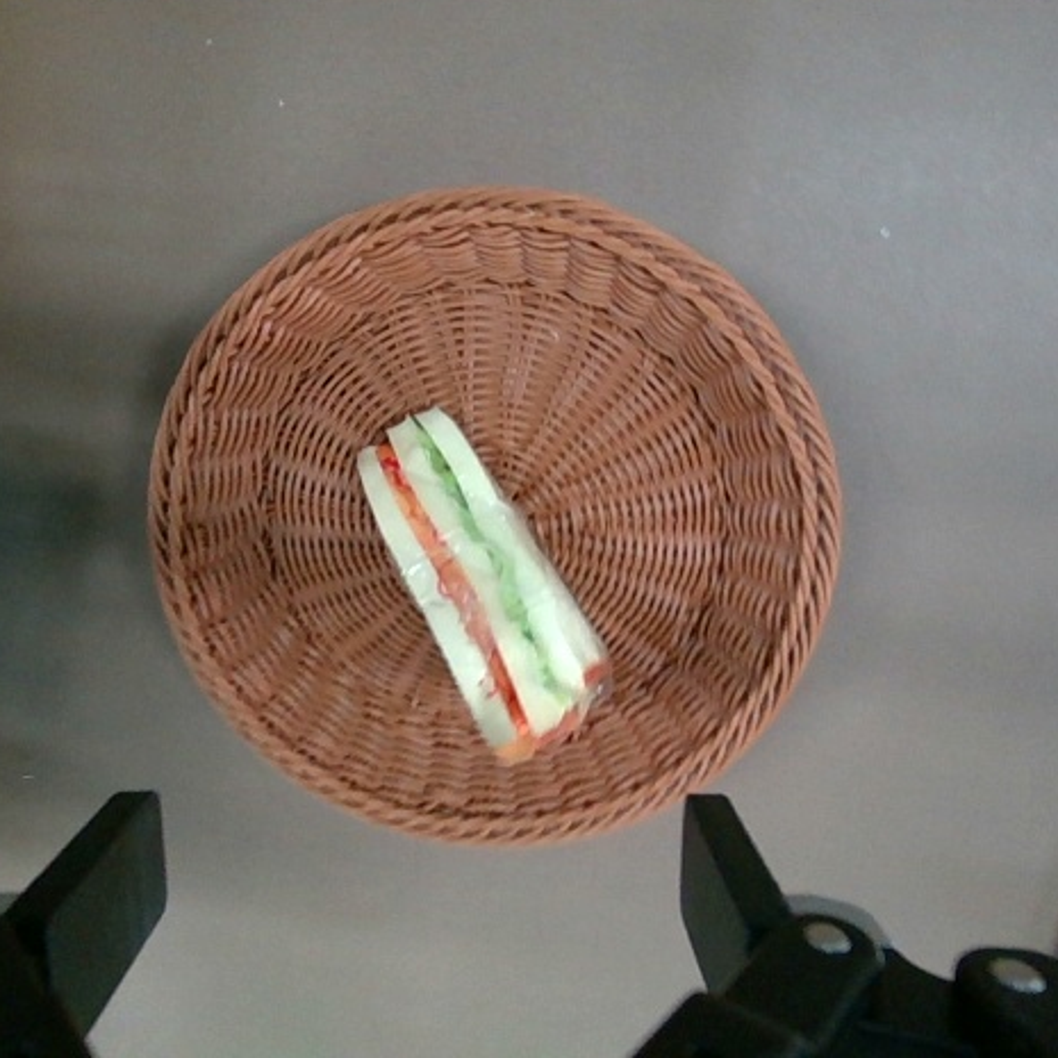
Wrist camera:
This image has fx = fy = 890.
Side to side, the width of the basket is about 29.1 cm.
Side to side, the width of the sandwich is about 5.3 cm.
The camera's distance to the sandwich comes out to 34.0 cm.
The camera's distance to the basket comes out to 37.1 cm.
